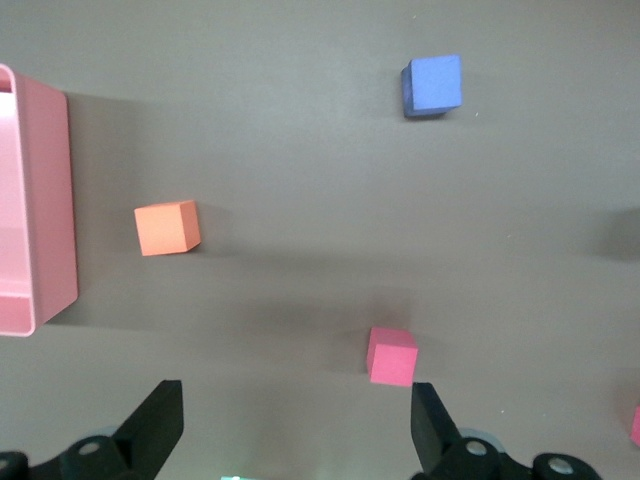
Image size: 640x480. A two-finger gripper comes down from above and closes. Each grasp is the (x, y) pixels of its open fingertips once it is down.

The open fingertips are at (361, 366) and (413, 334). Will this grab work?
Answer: Yes

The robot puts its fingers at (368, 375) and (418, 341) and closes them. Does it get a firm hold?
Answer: Yes

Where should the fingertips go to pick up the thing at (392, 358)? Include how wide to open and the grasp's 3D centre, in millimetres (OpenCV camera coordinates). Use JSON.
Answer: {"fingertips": [[362, 361], [419, 344]], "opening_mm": 87, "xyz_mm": [99, 159, 564]}

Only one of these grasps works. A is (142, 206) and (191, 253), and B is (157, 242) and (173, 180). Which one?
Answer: A

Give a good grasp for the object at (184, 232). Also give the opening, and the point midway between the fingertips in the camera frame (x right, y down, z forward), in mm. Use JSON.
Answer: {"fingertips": [[168, 194], [177, 256]], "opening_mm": 86, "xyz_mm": [-205, -24, 528]}

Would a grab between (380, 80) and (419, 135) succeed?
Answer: No

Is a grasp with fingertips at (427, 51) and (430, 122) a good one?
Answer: Yes

